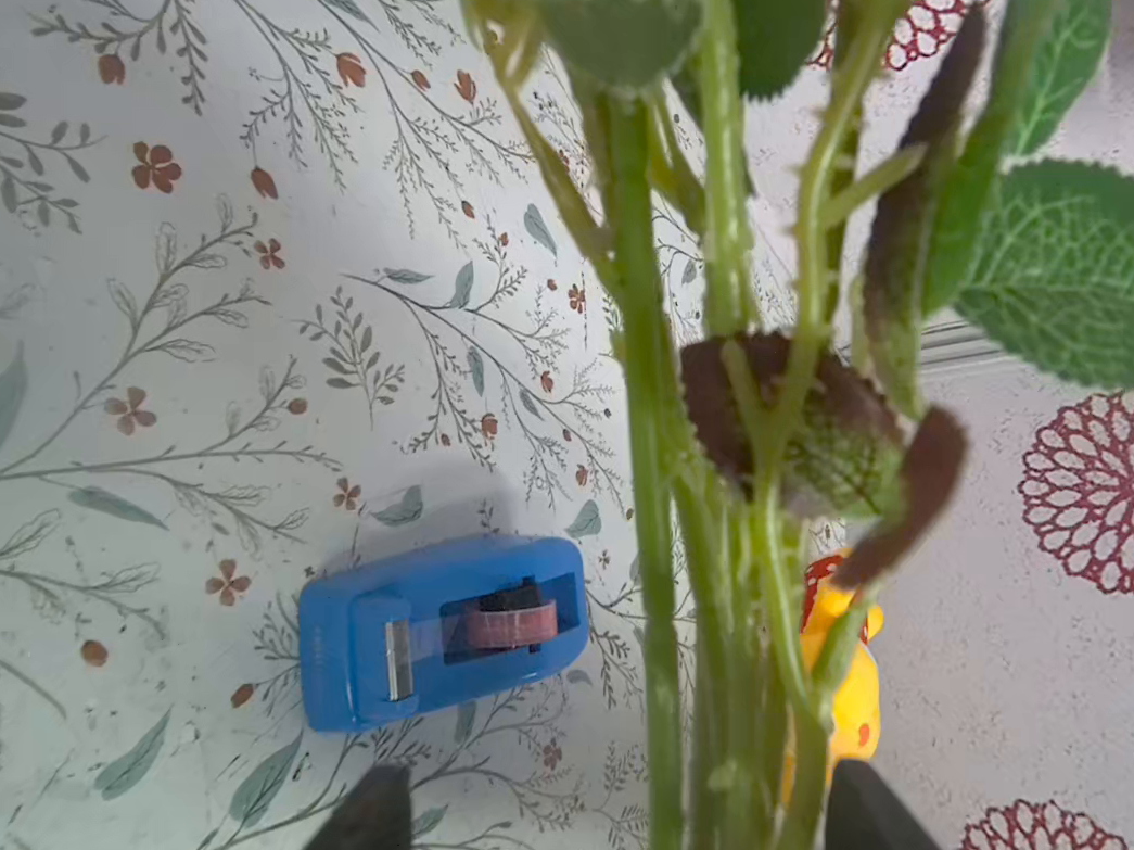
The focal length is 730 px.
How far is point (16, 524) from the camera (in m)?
0.201
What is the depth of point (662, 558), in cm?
9.1
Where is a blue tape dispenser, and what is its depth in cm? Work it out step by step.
Position in the image: (438, 631)
Endpoints: (300, 666), (585, 585)
Apparent size = √((585 − 300)² + (666 − 585)²) = 296 px
Physical size ≈ 11.7 cm
Distance from the camera = focal length × physical size / apparent size = 730 × 11.7 / 296 = 28.9 cm
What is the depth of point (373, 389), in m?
0.302
